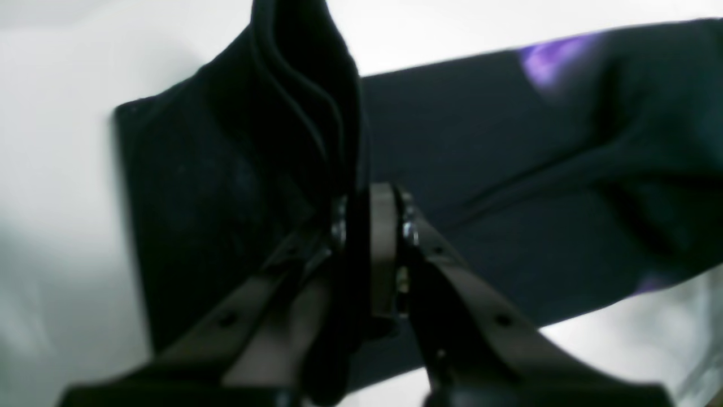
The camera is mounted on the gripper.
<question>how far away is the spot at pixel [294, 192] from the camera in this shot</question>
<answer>It's roughly 16.1 cm from the lens.</answer>
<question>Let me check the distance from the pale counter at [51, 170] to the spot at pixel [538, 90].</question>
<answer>Estimated: 29.8 cm.</answer>
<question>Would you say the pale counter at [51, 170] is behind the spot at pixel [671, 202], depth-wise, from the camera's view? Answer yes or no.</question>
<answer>No.</answer>
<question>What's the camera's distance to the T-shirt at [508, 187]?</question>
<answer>19.3 cm, roughly.</answer>
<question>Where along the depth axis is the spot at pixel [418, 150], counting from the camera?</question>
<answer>Depth: 19.1 cm.</answer>
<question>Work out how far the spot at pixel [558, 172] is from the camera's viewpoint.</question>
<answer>It's about 19.7 cm away.</answer>
